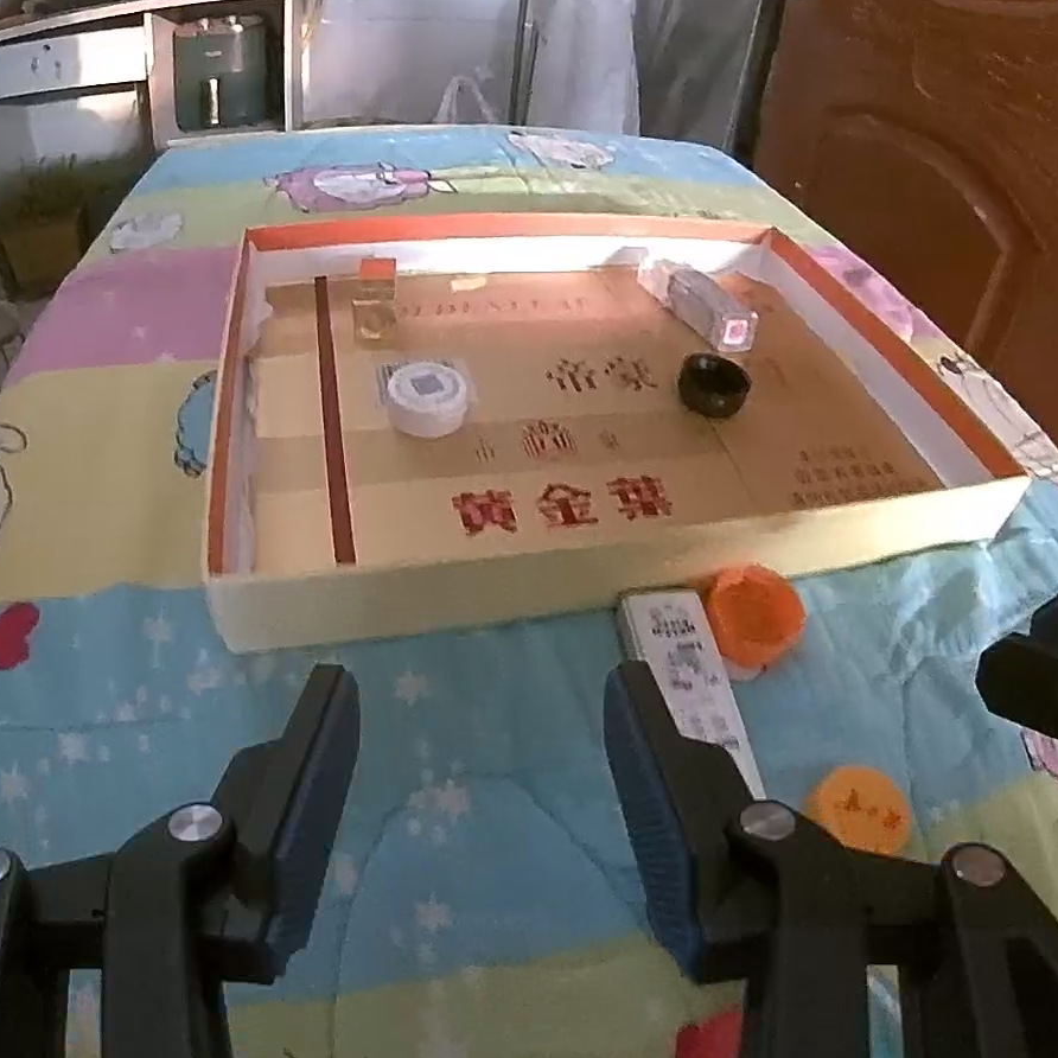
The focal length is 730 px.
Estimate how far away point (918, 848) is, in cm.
15.9
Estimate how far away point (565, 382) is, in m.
0.292
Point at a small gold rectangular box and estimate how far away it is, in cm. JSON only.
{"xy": [374, 313], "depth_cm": 29.8}
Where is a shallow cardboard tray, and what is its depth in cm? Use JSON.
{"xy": [614, 580], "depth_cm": 20.6}
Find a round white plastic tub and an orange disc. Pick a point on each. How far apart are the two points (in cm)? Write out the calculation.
Round white plastic tub: pixel (427, 399), depth ≈ 25.8 cm
Orange disc: pixel (858, 811), depth ≈ 15.8 cm
Offset across the image ≈ 16.5 cm
Depth offset = 25.8 − 15.8 = 10.0 cm
Total distance = √(offset across the image² + depth offset²) = √(16.5² + 10.0²) = 19.3 cm
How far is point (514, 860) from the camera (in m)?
0.159
